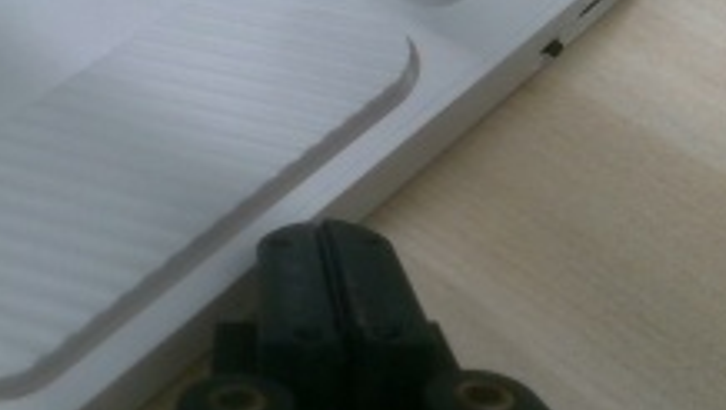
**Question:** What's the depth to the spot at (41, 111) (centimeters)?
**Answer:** Maybe 11.2 centimeters.

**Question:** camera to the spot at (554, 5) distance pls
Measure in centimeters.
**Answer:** About 13.1 centimeters.

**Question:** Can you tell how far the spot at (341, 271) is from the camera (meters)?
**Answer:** I'd say 0.085 meters.

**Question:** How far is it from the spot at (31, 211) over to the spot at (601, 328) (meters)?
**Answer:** Estimated: 0.089 meters.

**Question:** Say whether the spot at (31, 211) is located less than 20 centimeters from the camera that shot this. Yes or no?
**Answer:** yes

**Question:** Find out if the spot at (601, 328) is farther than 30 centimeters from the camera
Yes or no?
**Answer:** no

